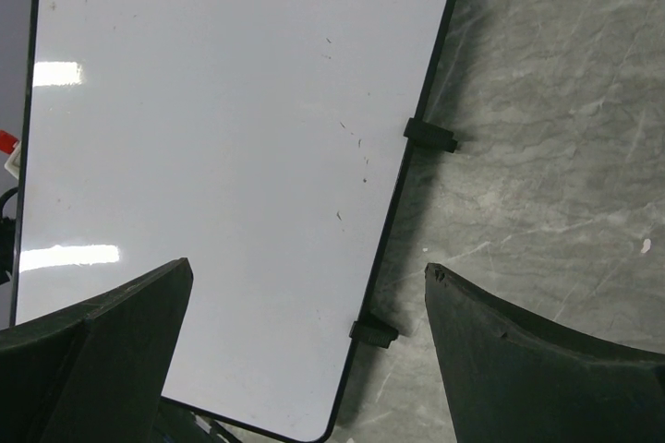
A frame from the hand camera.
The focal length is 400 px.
> Relative to where the hand is now, is the whiteboard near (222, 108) left or right?
Left.
> Along the gripper's forward direction, how far do the fingertips have left to the whiteboard? No need to be exact.
0.17 meters.
